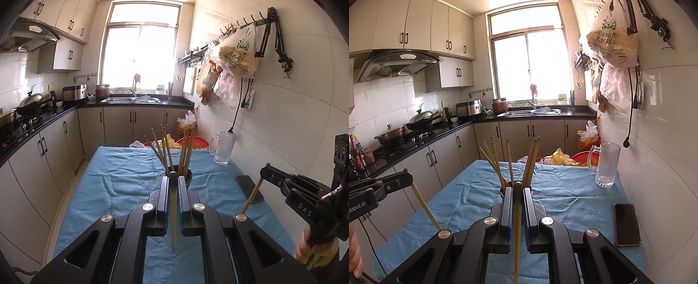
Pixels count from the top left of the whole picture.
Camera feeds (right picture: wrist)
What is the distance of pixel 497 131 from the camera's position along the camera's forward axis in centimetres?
172.1

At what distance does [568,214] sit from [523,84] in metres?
2.033

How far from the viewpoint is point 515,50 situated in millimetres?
1944

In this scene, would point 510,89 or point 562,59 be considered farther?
point 510,89

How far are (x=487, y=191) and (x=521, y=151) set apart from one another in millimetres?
1226

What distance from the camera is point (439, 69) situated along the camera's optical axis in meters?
1.399

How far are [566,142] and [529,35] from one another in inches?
65.77

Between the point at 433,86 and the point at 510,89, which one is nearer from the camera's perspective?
the point at 433,86

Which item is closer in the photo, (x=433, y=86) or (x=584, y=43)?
(x=584, y=43)

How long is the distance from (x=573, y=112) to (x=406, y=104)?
6.390 feet

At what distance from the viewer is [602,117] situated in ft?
3.797

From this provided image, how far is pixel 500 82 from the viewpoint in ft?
7.129

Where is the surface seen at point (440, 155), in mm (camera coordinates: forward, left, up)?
(1225, 782, -113)

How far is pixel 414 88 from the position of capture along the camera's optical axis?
1358 millimetres

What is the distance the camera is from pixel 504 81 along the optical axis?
2152 mm

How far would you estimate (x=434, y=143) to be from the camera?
116.1 cm

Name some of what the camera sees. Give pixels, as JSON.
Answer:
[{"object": "cup", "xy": [504, 191]}]

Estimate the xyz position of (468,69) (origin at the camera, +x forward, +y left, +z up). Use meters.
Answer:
(1.963, 0.820, 1.138)
